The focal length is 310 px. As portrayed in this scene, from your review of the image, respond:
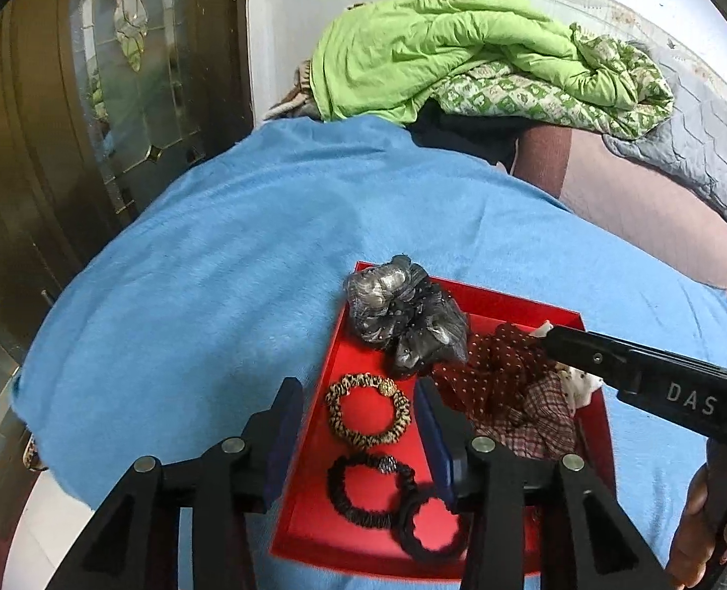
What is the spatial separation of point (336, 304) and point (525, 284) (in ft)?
0.729

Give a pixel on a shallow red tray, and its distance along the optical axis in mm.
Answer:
(527, 307), 267 mm

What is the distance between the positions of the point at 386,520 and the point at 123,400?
0.229 m

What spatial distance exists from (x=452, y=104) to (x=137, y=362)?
0.682m

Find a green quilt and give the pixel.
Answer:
(462, 44)

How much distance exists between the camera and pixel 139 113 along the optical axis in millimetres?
549

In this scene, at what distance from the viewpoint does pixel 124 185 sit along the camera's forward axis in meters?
0.597

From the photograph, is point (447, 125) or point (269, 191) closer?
point (269, 191)

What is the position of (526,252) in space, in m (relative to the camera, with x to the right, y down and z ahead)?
(0.223, -0.060, 0.377)

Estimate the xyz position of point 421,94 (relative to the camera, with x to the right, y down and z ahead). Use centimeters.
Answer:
(12.5, -43.4, 55.9)

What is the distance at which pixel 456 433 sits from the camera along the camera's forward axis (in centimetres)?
7.9

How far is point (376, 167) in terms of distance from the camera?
0.486 m

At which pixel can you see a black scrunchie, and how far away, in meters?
(367, 487), 0.172 meters

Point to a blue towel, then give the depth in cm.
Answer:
(200, 281), 29.0 cm

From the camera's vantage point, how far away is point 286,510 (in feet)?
0.462

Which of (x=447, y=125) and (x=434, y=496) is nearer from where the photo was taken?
(x=434, y=496)

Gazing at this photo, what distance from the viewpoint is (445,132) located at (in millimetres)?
578

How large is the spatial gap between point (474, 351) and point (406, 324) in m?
0.056

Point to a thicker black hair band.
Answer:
(428, 525)

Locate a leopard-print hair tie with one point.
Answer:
[367,410]

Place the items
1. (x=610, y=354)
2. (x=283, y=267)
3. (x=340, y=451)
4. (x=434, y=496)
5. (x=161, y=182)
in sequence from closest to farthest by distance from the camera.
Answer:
(x=610, y=354)
(x=434, y=496)
(x=340, y=451)
(x=283, y=267)
(x=161, y=182)

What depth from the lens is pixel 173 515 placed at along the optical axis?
0.054 m

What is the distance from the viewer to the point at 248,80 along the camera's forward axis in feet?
2.663
